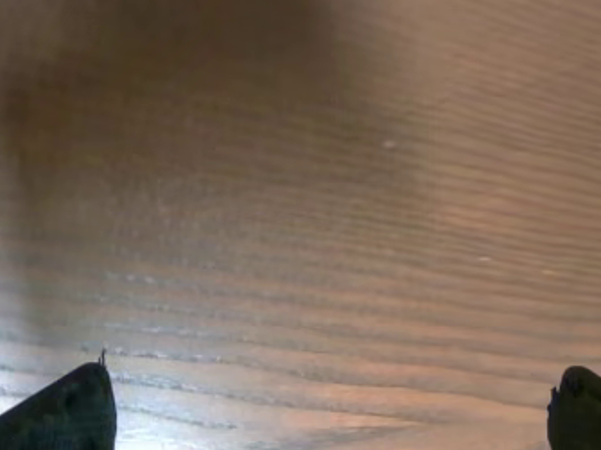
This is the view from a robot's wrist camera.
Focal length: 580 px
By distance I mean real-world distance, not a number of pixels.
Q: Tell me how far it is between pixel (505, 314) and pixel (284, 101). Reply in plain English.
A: Somewhere around 4.6 inches.
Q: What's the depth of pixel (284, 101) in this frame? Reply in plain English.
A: Roughly 7.3 inches.
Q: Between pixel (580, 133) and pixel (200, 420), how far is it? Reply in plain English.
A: Roughly 7.0 inches in a straight line.
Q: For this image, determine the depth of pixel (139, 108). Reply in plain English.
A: 6.7 inches.
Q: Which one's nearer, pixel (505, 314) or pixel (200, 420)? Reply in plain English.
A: Pixel (200, 420).
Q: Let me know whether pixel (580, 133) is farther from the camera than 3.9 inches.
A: Yep
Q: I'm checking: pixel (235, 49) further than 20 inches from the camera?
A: Nope
